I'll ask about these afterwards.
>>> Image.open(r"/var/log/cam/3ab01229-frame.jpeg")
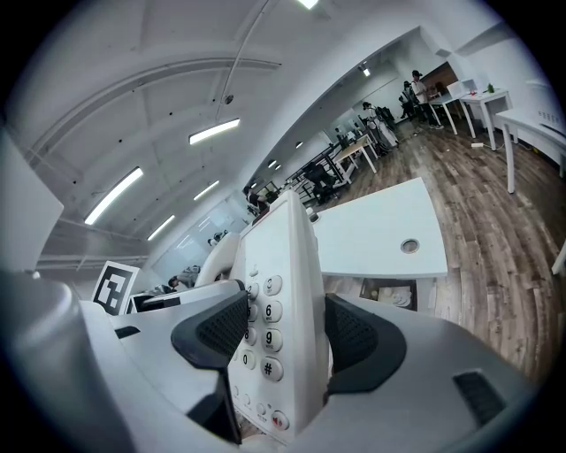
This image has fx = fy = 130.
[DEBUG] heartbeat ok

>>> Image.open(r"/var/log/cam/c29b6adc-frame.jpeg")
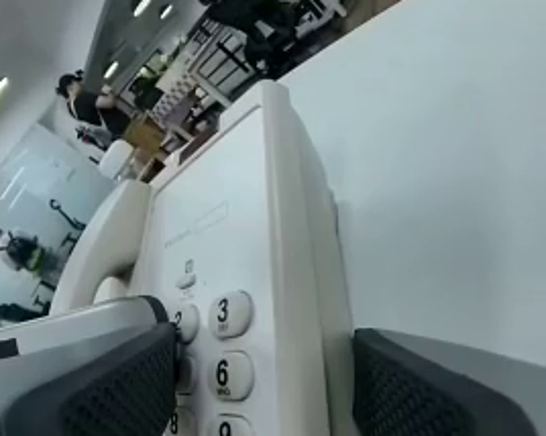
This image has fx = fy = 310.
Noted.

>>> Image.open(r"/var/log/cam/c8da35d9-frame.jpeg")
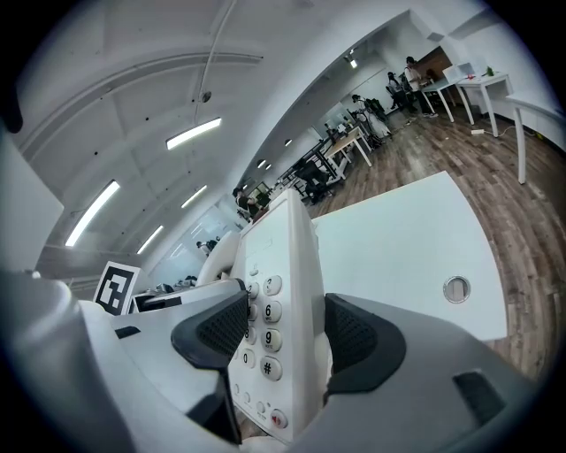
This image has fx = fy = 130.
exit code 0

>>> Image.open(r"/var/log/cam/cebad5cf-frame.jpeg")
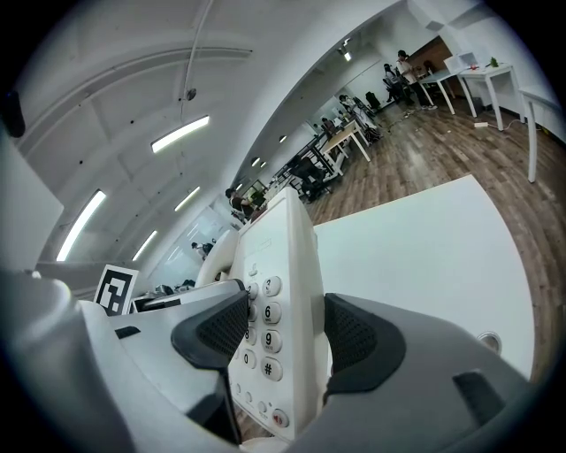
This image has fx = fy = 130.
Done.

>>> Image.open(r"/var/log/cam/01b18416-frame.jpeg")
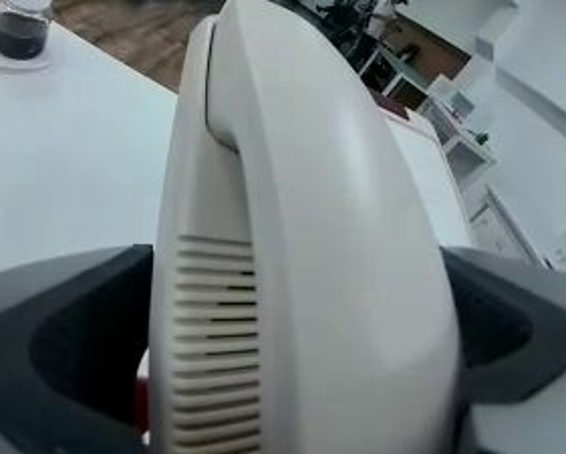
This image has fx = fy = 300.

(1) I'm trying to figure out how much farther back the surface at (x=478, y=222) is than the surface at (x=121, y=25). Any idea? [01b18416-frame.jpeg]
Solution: 0.88m
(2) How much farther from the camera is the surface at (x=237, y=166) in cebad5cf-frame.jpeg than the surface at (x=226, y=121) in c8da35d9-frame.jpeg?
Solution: 1.32m
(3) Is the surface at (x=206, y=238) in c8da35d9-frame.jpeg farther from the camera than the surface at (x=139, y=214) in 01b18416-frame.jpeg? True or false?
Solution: true
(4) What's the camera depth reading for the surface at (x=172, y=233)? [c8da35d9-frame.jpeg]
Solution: 4.34m
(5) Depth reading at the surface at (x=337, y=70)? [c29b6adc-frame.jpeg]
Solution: 0.25m
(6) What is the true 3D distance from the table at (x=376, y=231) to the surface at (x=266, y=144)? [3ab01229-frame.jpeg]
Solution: 4.33m
